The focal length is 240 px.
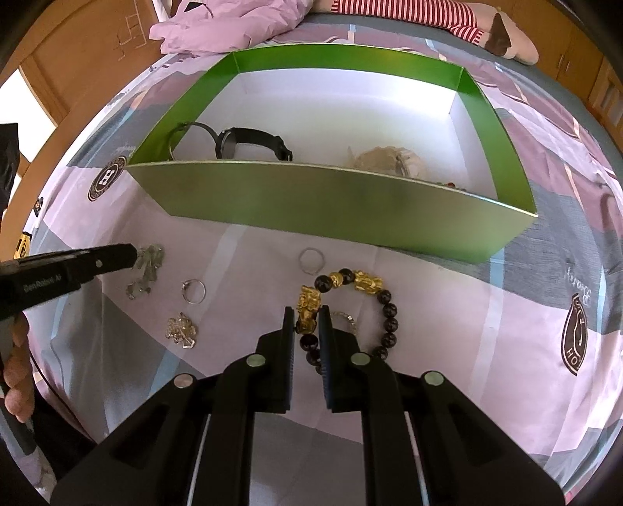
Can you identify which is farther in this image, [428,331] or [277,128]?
[277,128]

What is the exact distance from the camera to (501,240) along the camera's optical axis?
0.12 m

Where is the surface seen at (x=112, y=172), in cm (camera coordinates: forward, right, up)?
(24.5, -28.1, 11.7)

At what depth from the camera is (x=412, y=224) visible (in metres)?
0.13

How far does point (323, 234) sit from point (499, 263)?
5.72 inches

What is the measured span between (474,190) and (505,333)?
0.12 meters

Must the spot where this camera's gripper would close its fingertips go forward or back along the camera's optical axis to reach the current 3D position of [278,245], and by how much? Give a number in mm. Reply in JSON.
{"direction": "forward", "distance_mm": 43}

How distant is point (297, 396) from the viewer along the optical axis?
12.9cm

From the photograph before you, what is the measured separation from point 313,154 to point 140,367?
0.24 metres

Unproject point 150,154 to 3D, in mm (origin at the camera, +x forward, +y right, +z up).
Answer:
(153, -129, 80)

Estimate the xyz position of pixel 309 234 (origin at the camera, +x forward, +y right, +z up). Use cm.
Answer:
(17.2, 0.1, 1.4)

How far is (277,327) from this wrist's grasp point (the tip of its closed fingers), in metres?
0.03

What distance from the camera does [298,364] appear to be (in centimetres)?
13.8

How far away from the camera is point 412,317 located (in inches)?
5.59

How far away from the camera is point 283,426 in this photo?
122 millimetres

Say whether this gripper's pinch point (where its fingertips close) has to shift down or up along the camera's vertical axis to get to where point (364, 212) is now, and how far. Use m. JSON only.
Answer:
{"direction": "up", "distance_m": 0.059}

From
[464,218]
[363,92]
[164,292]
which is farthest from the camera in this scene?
[363,92]

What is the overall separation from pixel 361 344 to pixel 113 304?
214 mm

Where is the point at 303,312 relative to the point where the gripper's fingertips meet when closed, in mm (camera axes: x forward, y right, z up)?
(-8, -4, 6)

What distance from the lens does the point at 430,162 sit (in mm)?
191

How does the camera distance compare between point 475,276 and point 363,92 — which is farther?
point 363,92

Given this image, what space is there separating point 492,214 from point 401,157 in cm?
7.5

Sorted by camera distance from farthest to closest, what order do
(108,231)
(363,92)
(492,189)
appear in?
(363,92)
(108,231)
(492,189)

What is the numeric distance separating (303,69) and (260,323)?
0.27 metres

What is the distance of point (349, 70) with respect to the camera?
20.9 centimetres

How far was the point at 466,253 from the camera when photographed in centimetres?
14.1

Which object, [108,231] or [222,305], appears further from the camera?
[108,231]
